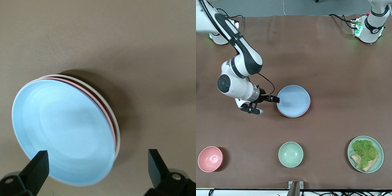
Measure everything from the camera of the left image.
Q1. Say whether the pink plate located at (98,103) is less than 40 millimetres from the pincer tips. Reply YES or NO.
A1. NO

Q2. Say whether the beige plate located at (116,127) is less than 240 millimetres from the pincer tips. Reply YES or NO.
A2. YES

